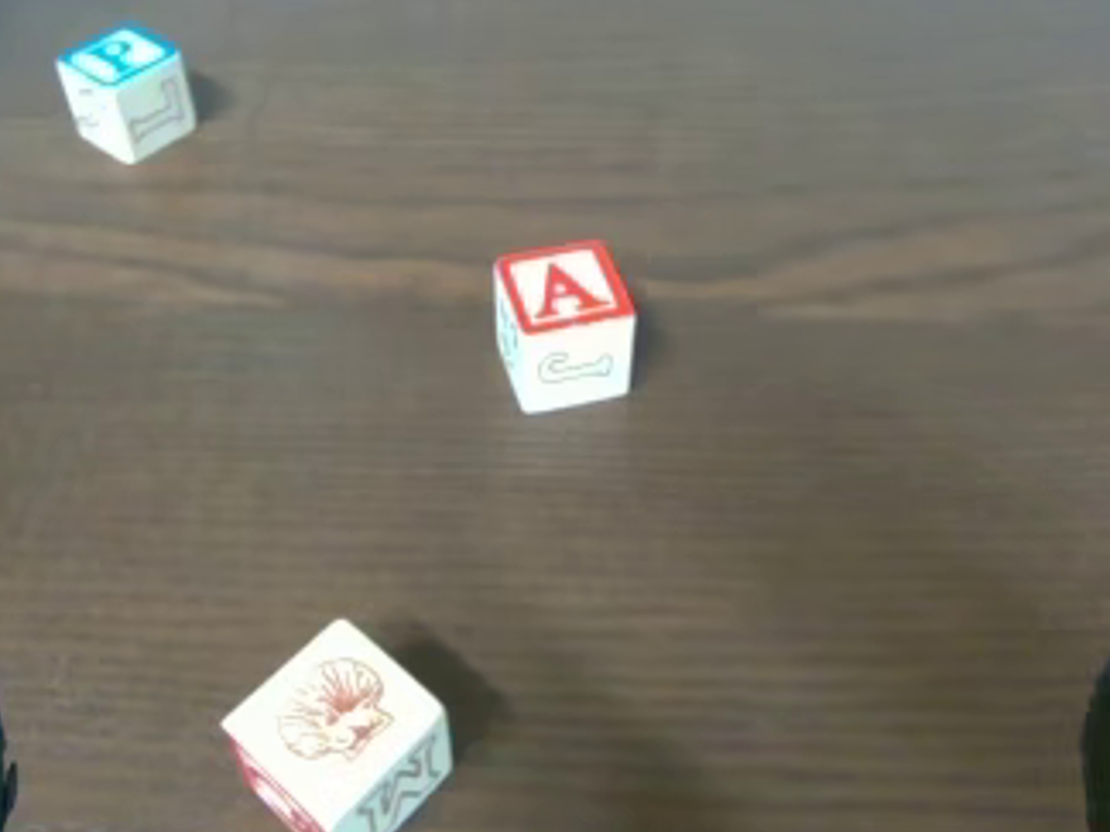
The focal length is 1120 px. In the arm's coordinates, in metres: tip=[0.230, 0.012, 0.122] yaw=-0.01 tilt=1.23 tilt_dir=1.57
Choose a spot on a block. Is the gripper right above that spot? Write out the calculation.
Block: at (337, 734)
Where the gripper would land: below the image
Gap right in the image ≈ -0.038 m
Gap up in the image ≈ 0.051 m
Image right, in the arm's axes = (cos(yaw), sin(yaw)) = (cos(-0.01), sin(-0.01)) = (1.000, -0.010)
Image up, in the arm's axes = (-sin(yaw), cos(yaw)) = (0.010, 1.000)
Move = gap right × image right + gap up × image up = -0.038 × (1.000, -0.010) + 0.051 × (0.010, 1.000) = (-0.037, 0.051) m
Goal = tip + move = (0.230, 0.012) + (-0.037, 0.051) = (0.193, 0.063) m
Distance to move = √((-0.037)² + 0.051²) = 0.063 m
Lined up (within 0.02 m)? 0.063 ≥ 0.02, so no
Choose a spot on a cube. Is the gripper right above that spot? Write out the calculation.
Cube: at (563, 313)
Where the gripper would land: below the image
Gap right in the image ≈ 0.004 m
Gap up in the image ≈ 0.160 m
Image right, in the arm's axes = (cos(yaw), sin(yaw)) = (cos(-0.01), sin(-0.01)) = (1.000, -0.010)
Image up, in the arm's axes = (-sin(yaw), cos(yaw)) = (0.010, 1.000)
Move = gap right × image right + gap up × image up = 0.004 × (1.000, -0.010) + 0.160 × (0.010, 1.000) = (0.006, 0.160) m
Goal = tip + move = (0.230, 0.012) + (0.006, 0.160) = (0.236, 0.172) m
Distance to move = √(0.006² + 0.160²) = 0.160 m
Lined up (within 0.02 m)? 0.160 ≥ 0.02, so no
